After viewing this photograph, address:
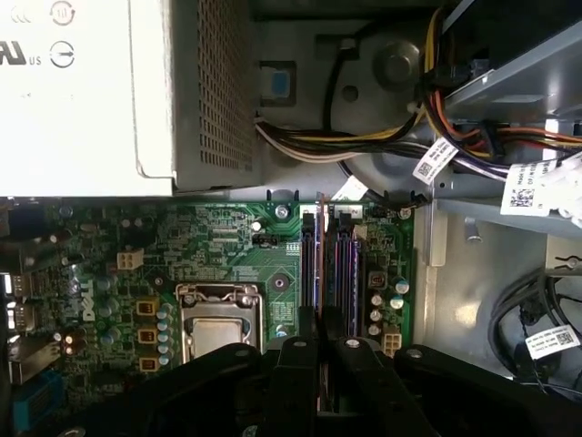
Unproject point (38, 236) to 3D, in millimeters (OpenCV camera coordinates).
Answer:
(-148, 8, 208)

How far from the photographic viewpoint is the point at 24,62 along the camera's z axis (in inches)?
2.76

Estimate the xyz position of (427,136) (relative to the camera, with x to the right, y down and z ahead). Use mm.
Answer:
(81, -51, 212)

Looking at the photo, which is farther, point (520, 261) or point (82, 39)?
point (520, 261)

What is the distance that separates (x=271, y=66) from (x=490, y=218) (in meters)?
0.147

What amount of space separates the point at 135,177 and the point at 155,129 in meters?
0.010

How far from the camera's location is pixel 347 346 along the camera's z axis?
122 mm

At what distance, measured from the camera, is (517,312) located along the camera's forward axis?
234 mm

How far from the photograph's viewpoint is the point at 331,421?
3.27 inches

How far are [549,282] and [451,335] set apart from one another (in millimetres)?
67

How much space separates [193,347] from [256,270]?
0.205 feet

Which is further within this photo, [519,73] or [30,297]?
[30,297]

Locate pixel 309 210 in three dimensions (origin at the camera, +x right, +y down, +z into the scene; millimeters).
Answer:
(11, -7, 214)

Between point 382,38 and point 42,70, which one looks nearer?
point 42,70

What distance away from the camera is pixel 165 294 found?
223 mm

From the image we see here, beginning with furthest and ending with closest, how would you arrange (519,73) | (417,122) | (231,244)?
(231,244)
(417,122)
(519,73)

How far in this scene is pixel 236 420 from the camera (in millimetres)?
106

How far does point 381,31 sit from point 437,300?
0.172m

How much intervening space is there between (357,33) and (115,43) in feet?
0.579

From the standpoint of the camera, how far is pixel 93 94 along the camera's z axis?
2.77 inches

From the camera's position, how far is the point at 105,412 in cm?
7.9

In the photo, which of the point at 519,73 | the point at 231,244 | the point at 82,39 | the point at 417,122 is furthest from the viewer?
the point at 231,244

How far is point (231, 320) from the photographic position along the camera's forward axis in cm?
21.9
